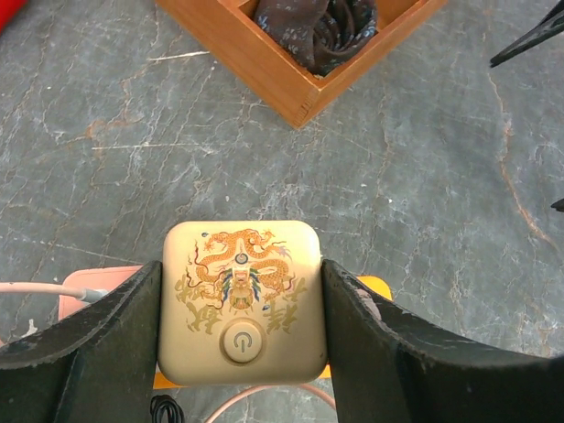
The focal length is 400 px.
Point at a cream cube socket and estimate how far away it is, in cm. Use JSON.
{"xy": [241, 315], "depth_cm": 13.1}
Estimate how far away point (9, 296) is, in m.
0.223
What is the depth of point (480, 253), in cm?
30.9
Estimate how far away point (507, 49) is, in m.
0.210
